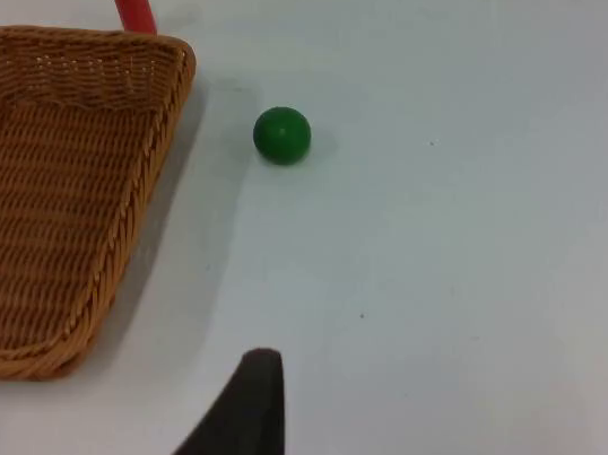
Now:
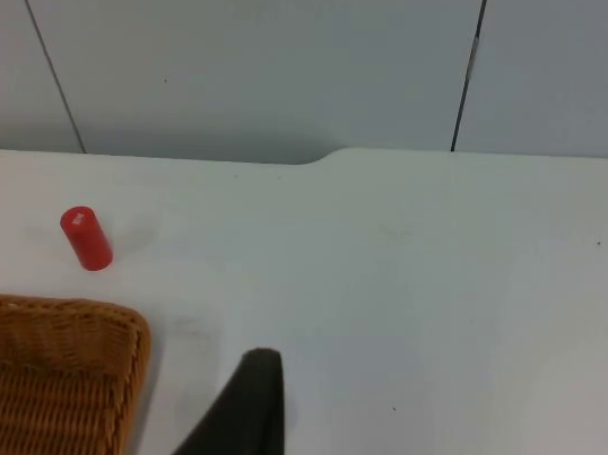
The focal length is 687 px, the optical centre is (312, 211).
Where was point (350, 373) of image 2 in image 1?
[389, 117]
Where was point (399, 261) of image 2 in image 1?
[438, 37]
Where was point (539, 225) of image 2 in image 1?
[580, 10]
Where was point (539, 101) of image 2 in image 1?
out of view
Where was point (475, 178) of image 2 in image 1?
out of view
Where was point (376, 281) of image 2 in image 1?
[415, 52]
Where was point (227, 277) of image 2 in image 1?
[268, 48]
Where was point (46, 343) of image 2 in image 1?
[95, 80]
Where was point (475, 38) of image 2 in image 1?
out of view
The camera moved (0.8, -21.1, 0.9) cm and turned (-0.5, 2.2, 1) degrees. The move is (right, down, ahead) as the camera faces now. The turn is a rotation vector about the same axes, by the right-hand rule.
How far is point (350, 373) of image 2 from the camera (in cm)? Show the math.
Match in image 1: (389, 117)
Lens distortion: small
With the camera's turn undone = (389, 117) rotated by (0.5, -2.2, -1) degrees = (361, 110)
Parallax in y = 110 - 373 = -263 px
Pixels from centre = 110 - 211 = -101 px
Depth = (focal length * move down - pixels from centre * move ahead) / parallax = (687 * (-21.1) - (-101) * 0.9) / (-263) = (-14495.7 - (-90.9)) / (-263) = -14404.8 / (-263) = 54.8 cm
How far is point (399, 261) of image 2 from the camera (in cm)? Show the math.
Match in image 1: (438, 37)
Lens distortion: small
With the camera's turn undone = (438, 37) rotated by (0.5, -2.2, -1) degrees = (408, 30)
Parallax in y = 30 - 261 = -231 px
Pixels from centre = 30 - 211 = -181 px
Depth = (focal length * move down - pixels from centre * move ahead) / parallax = (687 * (-21.1) - (-181) * 0.9) / (-231) = (-14495.7 - (-162.9)) / (-231) = -14332.8 / (-231) = 62.0 cm
